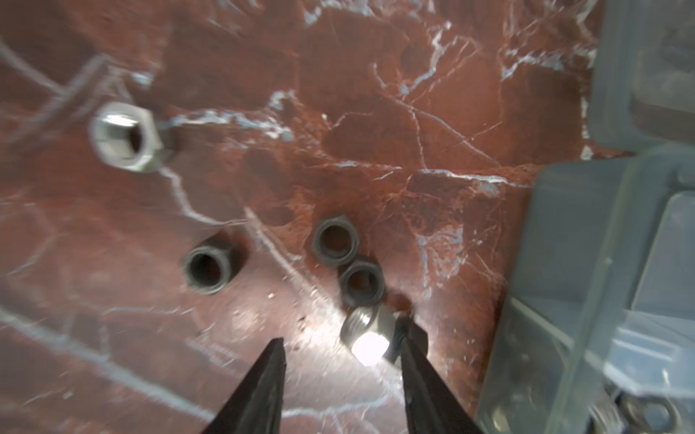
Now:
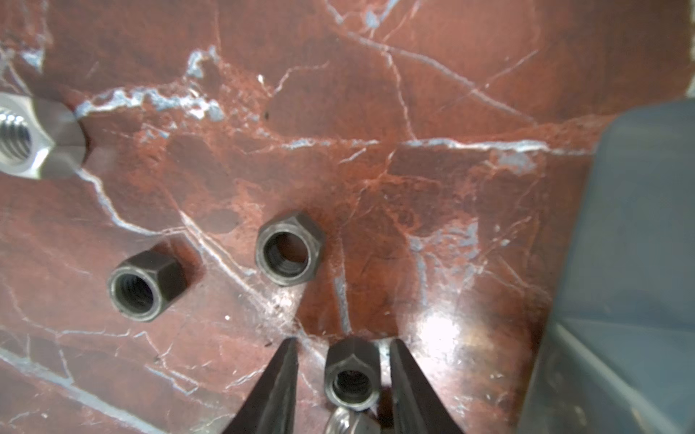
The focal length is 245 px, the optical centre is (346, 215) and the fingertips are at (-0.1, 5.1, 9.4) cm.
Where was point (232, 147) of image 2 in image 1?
[295, 162]
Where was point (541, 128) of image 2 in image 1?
[503, 169]
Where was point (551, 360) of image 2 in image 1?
[507, 325]
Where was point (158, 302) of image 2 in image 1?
[225, 277]
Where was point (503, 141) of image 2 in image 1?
[480, 175]
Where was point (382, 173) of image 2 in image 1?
[402, 189]
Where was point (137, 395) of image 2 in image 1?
[173, 369]
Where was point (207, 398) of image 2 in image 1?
[240, 369]
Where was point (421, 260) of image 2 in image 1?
[424, 253]
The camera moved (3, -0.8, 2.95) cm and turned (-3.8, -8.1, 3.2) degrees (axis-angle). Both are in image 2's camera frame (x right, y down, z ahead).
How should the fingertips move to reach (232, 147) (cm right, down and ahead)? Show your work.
Match in image 1: (295, 162)
Lens distortion: small
Corrected for the turn = (295, 162) rotated by (3.8, 8.1, -3.2) degrees = (326, 148)
Parallax in x = 326 - 232 = 94 px
Pixels from centre = 326 - 346 = -20 px
Depth = (focal length * move right - pixels from centre * move ahead) / parallax = (245 * 3 - (-20) * 2.95) / 94 = (735 - (-59)) / 94 = 794 / 94 = 8.4 cm
Right of the camera = (x - centre x) * depth / focal length = (232 - 346) * 8.4 / 245 = -3.9 cm
Down from the camera = (y - centre y) * depth / focal length = (147 - 215) * 8.4 / 245 = -2.3 cm
Offset = (right, down, depth) - fingertips = (-3.9, -2.3, 8.4) - (-0.1, 5.1, 9.4) = (-3.8, -7.4, -1.0) cm
Would the fingertips close on that exact spot? no
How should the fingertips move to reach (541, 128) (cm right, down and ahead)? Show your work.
Match in image 1: (503, 169)
Lens distortion: small
Corrected for the turn = (503, 169) rotated by (3.8, 8.1, -3.2) degrees = (557, 135)
Parallax in x = 557 - 541 = 16 px
Pixels from centre = 557 - 346 = 211 px
Depth = (focal length * move right - pixels from centre * move ahead) / parallax = (245 * 3 - 211 * 2.95) / 16 = (735 - 622.45) / 16 = 112.55 / 16 = 7.0 cm
Right of the camera = (x - centre x) * depth / focal length = (541 - 346) * 7.0 / 245 = 5.6 cm
Down from the camera = (y - centre y) * depth / focal length = (128 - 215) * 7.0 / 245 = -2.5 cm
Offset = (right, down, depth) - fingertips = (5.6, -2.5, 7.0) - (-0.1, 5.1, 9.4) = (5.7, -7.6, -2.4) cm
Would the fingertips close on that exact spot? no
